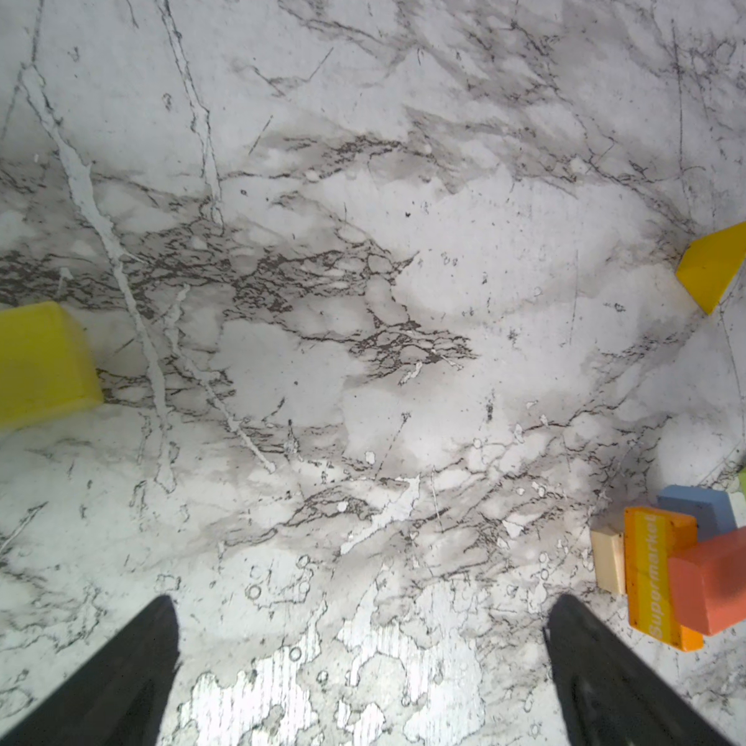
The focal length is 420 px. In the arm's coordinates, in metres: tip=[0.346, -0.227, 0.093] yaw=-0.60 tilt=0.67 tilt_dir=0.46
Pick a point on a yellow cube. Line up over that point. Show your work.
Yellow cube: pixel (21, 363)
Spot straight below the gripper: (279, 534)
Offset right in the picture ≈ -0.084 m
Offset up in the picture ≈ 0.059 m
Picture right, in the arm's axes = (cos(yaw), sin(yaw)) = (cos(-0.60), sin(-0.60)) = (0.825, -0.565)
Picture up, in the arm's axes = (-sin(yaw), cos(yaw)) = (0.565, 0.825)
Move = offset right × picture right + offset up × picture up = -0.084 × (0.825, -0.565) + 0.059 × (0.565, 0.825) = (-0.036, 0.096) m
Goal = tip + move = (0.346, -0.227) + (-0.036, 0.096) = (0.310, -0.131) m
Length of the move = √((-0.036)² + 0.096²) = 0.103 m
Already lined up (within 0.02 m)? 0.103 ≥ 0.02, so no
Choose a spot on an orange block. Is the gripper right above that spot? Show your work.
Orange block: pixel (730, 579)
Spot straight below the gripper: (279, 534)
Offset right in the picture ≈ 0.189 m
Offset up in the picture ≈ -0.021 m
Picture right, in the arm's axes = (cos(yaw), sin(yaw)) = (cos(-0.60), sin(-0.60)) = (0.825, -0.565)
Picture up, in the arm's axes = (-sin(yaw), cos(yaw)) = (0.565, 0.825)
Move = offset right × picture right + offset up × picture up = 0.189 × (0.825, -0.565) + (-0.021) × (0.565, 0.825) = (0.144, -0.124) m
Goal = tip + move = (0.346, -0.227) + (0.144, -0.124) = (0.490, -0.351) m
Length of the move = √(0.144² + (-0.124)²) = 0.190 m
Lined up (within 0.02 m)? 0.190 ≥ 0.02, so no
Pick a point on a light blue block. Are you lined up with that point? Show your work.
Light blue block: pixel (700, 503)
Spot straight below the gripper: (279, 534)
Offset right in the picture ≈ 0.207 m
Offset up in the picture ≈ 0.005 m
Picture right, in the arm's axes = (cos(yaw), sin(yaw)) = (cos(-0.60), sin(-0.60)) = (0.825, -0.565)
Picture up, in the arm's axes = (-sin(yaw), cos(yaw)) = (0.565, 0.825)
Move = offset right × picture right + offset up × picture up = 0.207 × (0.825, -0.565) + 0.005 × (0.565, 0.825) = (0.174, -0.113) m
Goal = tip + move = (0.346, -0.227) + (0.174, -0.113) = (0.520, -0.340) m
Length of the move = √(0.174² + (-0.113)²) = 0.207 m
Lined up (within 0.02 m)? 0.207 ≥ 0.02, so no
